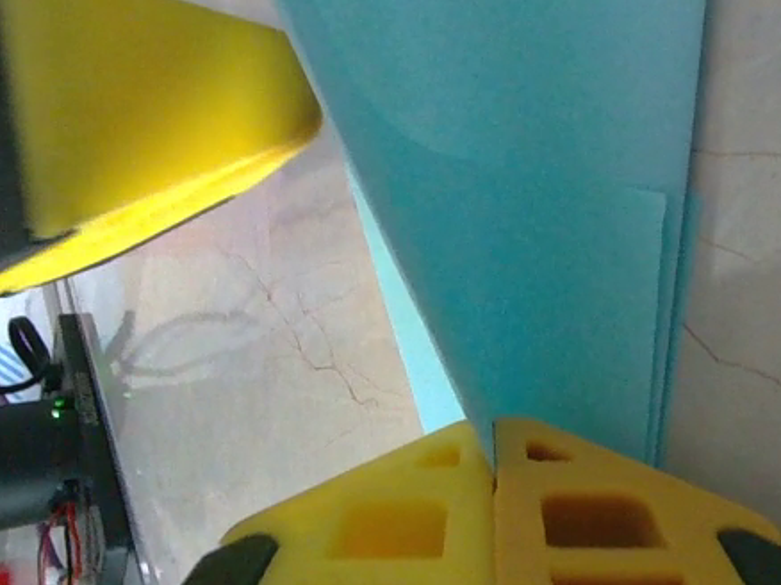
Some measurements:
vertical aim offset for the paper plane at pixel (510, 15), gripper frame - Up: 54 millimeters
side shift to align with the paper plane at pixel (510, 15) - Right: 2 millimeters
